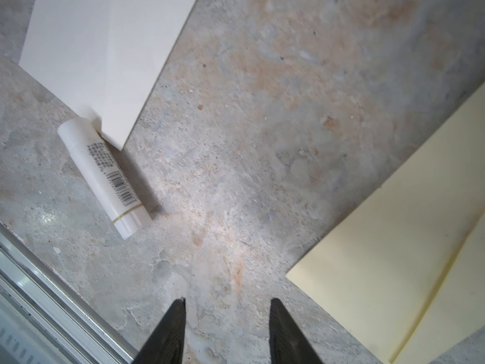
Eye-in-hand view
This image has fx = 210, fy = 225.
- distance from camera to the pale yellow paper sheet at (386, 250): 14 cm
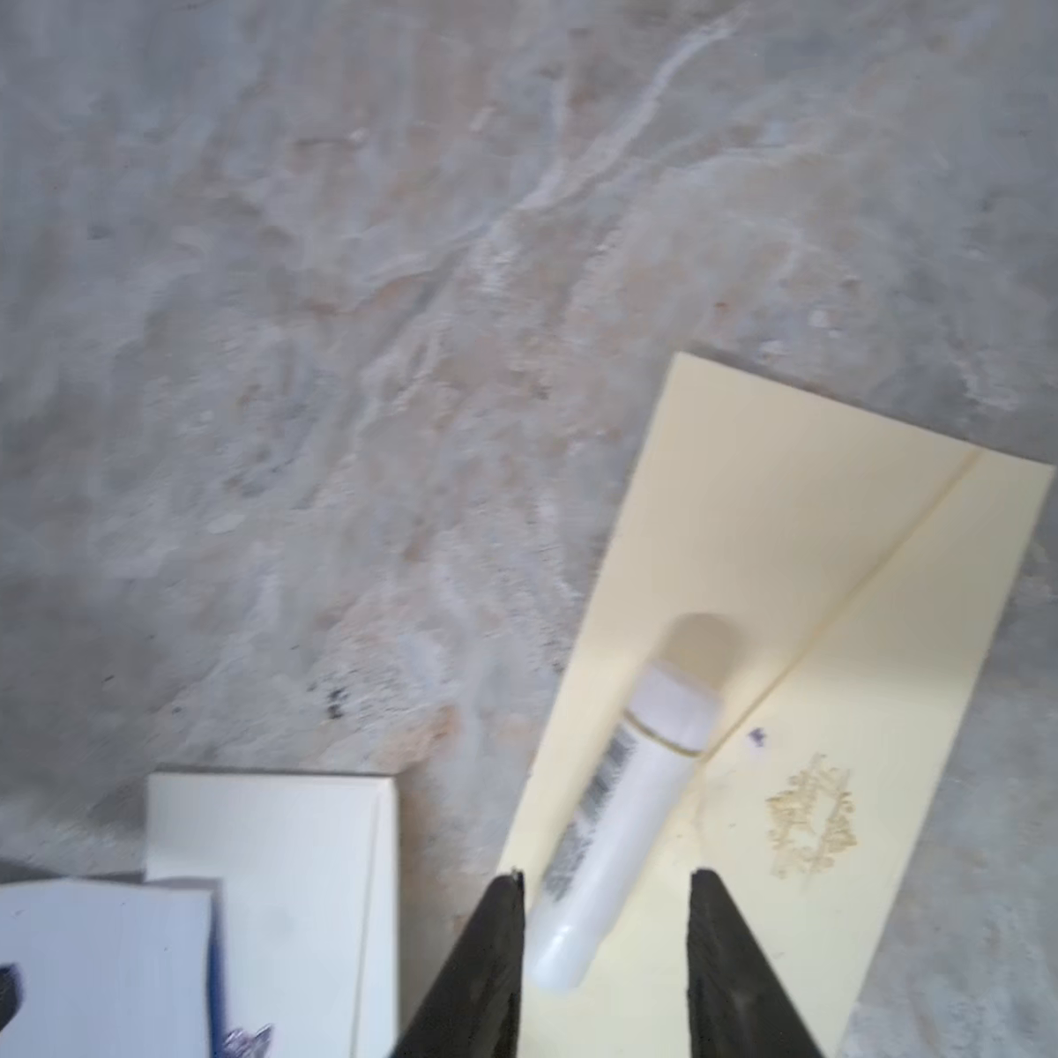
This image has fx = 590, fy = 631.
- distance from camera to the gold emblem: 17 cm
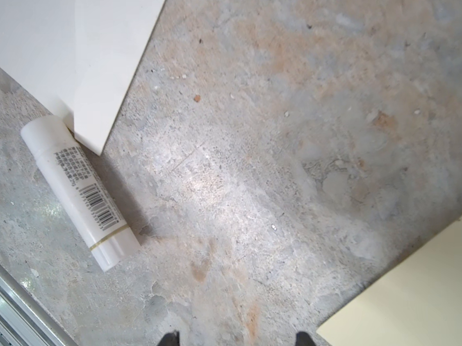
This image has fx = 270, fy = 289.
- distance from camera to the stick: 16 cm
